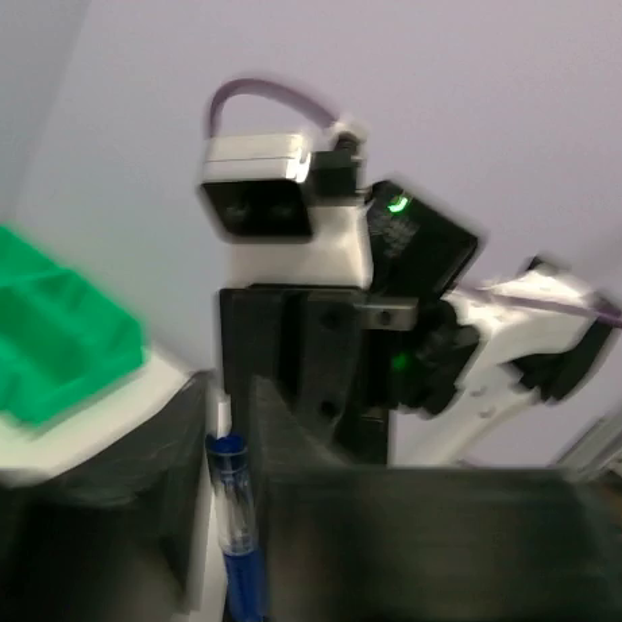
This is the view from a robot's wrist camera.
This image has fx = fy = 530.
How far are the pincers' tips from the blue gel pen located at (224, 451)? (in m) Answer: Roughly 0.028 m.
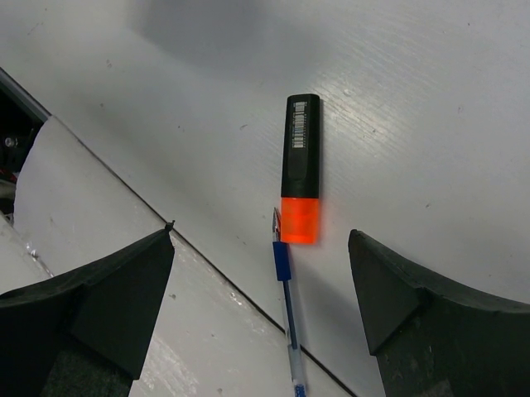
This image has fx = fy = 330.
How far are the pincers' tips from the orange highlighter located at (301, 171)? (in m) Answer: Roughly 0.087 m.
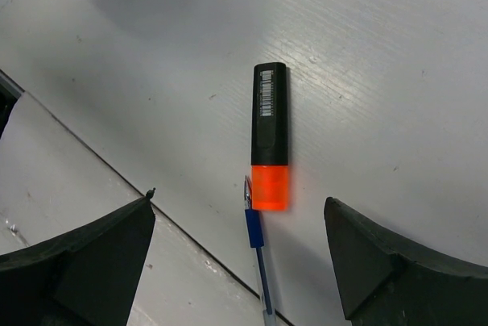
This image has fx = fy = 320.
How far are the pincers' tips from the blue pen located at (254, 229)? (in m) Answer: Roughly 0.092 m.
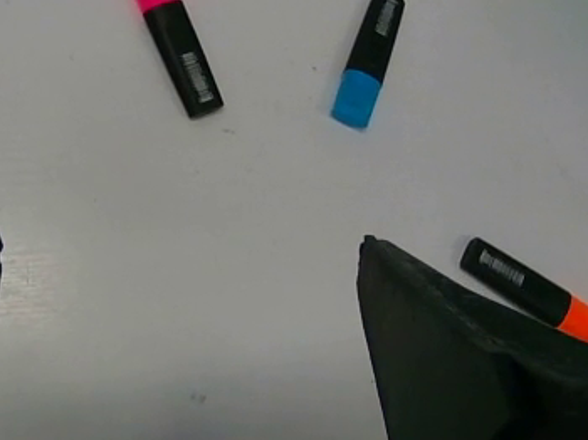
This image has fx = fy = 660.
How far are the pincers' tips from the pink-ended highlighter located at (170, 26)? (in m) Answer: Roughly 0.278 m.
